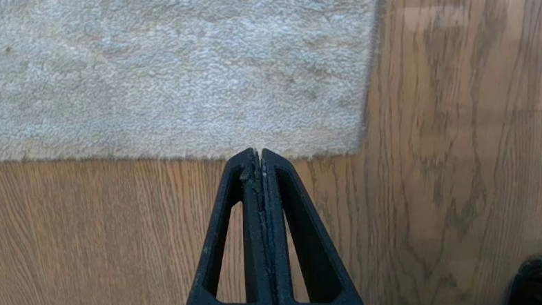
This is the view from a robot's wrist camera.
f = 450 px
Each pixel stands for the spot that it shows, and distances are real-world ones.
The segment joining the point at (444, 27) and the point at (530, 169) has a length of 0.182 m.
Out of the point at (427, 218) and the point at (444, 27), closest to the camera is the point at (444, 27).
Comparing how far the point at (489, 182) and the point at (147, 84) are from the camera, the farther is the point at (489, 182).
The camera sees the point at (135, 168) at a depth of 0.465 m.
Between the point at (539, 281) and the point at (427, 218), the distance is 0.126 m.
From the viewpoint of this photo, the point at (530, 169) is 0.498 m away.
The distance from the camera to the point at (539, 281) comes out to 0.486 m.
